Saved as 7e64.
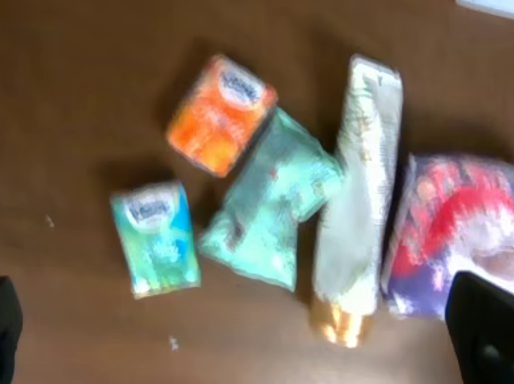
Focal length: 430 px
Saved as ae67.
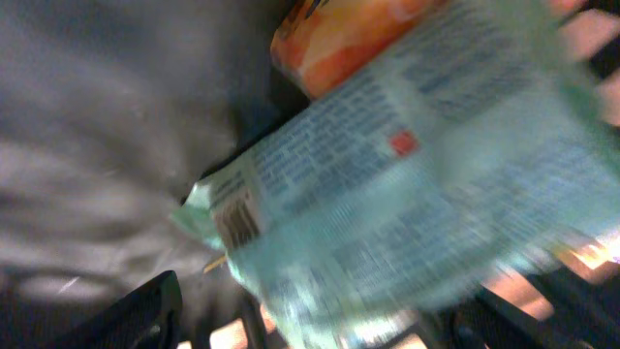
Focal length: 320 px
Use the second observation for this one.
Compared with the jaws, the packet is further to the right in the image.
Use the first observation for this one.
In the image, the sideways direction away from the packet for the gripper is right.
